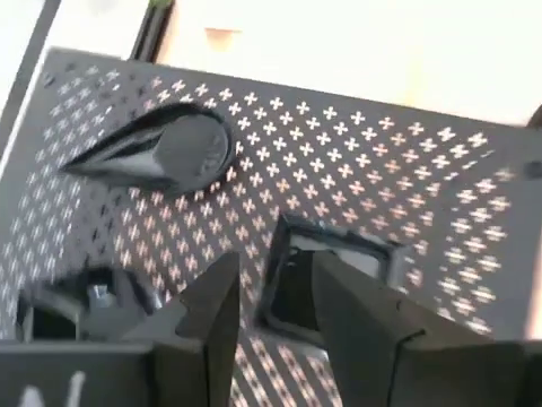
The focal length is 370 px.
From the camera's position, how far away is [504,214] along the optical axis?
196 mm

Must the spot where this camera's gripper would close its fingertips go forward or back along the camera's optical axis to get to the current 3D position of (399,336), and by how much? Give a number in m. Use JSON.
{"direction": "back", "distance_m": 0.049}

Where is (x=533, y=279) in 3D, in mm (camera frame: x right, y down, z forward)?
(130, 38, 189)

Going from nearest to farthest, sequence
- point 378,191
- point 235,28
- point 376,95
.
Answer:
point 378,191 < point 376,95 < point 235,28

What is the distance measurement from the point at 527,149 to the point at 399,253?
0.09 meters

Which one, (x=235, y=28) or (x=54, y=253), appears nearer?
(x=54, y=253)

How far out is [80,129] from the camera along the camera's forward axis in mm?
231

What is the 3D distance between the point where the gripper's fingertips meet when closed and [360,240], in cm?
8.7

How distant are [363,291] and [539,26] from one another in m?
0.40

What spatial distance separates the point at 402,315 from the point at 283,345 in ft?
0.46

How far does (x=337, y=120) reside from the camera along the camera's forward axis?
0.21 metres

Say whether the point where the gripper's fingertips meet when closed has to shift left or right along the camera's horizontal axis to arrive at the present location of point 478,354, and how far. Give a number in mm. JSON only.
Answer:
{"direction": "right", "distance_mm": 21}

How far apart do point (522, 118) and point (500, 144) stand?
17.7 cm

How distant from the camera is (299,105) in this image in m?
0.22

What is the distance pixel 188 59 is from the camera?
386mm

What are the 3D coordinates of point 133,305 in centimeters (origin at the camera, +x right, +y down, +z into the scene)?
(-7.0, 5.2, 18.0)

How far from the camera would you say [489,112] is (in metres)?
0.34

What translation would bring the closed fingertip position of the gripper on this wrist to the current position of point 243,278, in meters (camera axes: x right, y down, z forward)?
(-0.018, 0.022, 0.093)

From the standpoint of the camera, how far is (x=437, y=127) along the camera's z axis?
8.20 inches

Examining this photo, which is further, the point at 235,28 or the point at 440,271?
the point at 235,28

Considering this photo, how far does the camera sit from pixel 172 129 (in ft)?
0.68

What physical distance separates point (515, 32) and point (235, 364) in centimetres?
38.5

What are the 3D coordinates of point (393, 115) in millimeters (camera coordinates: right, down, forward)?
(69, -49, 212)

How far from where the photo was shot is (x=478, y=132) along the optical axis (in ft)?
0.67

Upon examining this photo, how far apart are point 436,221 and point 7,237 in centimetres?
25.8

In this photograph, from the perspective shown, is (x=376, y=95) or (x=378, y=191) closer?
(x=378, y=191)

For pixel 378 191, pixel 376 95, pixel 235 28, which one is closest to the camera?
pixel 378 191
